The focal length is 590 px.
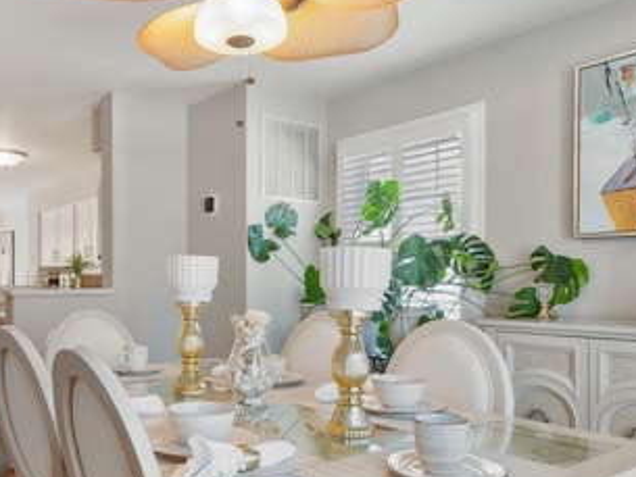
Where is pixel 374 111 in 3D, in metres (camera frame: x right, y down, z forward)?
(0.32, -0.80, 4.00)

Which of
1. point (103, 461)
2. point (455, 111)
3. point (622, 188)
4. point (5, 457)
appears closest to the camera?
point (103, 461)

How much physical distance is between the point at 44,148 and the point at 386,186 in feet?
11.9

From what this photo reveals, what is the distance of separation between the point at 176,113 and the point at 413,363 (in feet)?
9.55

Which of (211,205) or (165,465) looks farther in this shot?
(211,205)

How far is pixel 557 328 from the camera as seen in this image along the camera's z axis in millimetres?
2644

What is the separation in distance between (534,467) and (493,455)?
0.10 metres

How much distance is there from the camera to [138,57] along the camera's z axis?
11.0ft

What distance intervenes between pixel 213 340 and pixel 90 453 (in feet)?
9.49

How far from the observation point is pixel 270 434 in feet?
4.84

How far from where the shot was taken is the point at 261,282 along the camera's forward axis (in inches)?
151

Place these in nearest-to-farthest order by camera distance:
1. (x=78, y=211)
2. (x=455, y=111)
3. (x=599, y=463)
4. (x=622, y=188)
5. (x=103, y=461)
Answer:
(x=103, y=461)
(x=599, y=463)
(x=622, y=188)
(x=455, y=111)
(x=78, y=211)

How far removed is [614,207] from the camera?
9.62ft

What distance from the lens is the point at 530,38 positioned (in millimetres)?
3290

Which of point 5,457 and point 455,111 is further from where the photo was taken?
point 455,111

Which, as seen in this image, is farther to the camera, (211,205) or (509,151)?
(211,205)

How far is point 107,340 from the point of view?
2.44 metres

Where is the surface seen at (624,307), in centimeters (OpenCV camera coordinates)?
(133, 32, 293)

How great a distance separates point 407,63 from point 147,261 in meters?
2.09

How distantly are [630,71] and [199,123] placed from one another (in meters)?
2.57

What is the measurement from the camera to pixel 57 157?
230 inches

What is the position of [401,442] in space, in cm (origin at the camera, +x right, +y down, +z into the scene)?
(19, 50, 146)

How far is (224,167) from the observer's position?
13.0 feet
